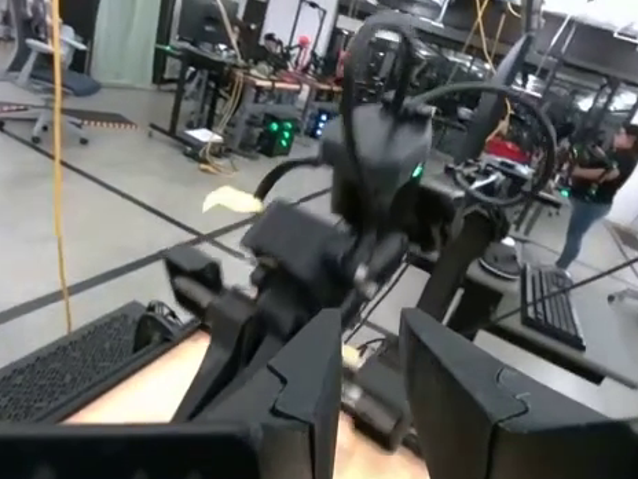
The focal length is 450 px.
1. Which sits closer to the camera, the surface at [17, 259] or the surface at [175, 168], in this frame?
The surface at [17, 259].
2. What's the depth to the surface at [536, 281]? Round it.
~4 ft.
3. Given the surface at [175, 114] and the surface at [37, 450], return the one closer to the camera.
The surface at [37, 450].
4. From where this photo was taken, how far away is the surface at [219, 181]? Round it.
~14 ft.
